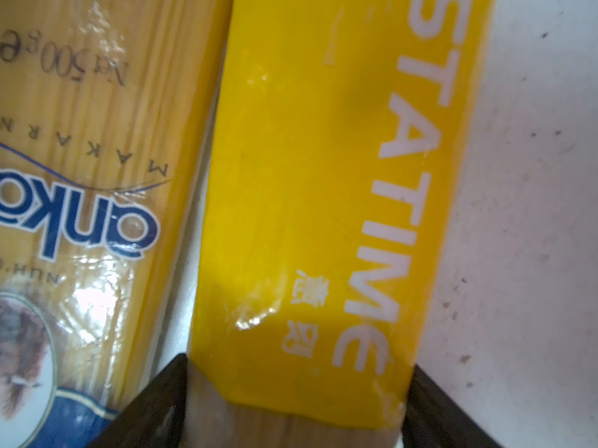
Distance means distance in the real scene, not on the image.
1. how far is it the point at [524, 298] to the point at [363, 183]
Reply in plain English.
Taking depth into account, the point at [524, 298] and the point at [363, 183] are 8.0 centimetres apart.
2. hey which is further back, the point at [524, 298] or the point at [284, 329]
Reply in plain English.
Checking the point at [524, 298] against the point at [284, 329], the farther from the camera turns out to be the point at [524, 298].
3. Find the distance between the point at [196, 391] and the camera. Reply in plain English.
The estimated depth of the point at [196, 391] from the camera is 7.6 centimetres.
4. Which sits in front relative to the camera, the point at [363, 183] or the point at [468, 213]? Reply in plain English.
In the depth comparison of the point at [363, 183] and the point at [468, 213], the closer one is the point at [363, 183].
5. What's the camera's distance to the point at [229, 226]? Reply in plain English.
The distance from the camera to the point at [229, 226] is 7.1 centimetres.
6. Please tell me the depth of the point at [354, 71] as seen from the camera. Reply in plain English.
From the viewpoint of this photo, the point at [354, 71] is 6.7 centimetres away.
